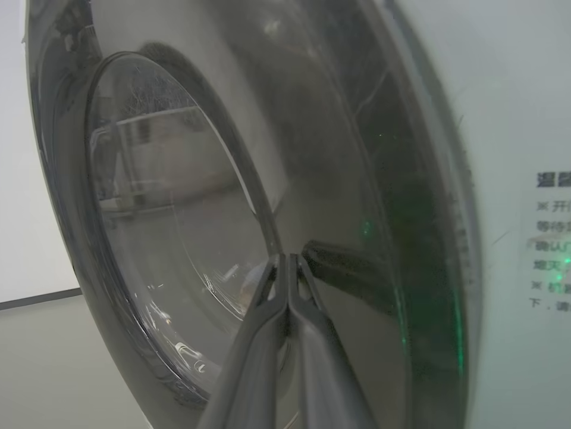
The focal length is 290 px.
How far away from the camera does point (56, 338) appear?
952 mm

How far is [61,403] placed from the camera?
0.686m

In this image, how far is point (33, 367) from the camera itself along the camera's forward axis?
0.815 meters

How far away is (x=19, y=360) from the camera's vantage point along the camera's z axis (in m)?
0.841

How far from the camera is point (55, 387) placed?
2.435ft

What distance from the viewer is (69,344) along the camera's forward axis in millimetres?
918

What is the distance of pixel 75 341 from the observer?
92.9 centimetres

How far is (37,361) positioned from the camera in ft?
2.752

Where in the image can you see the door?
(362, 179)
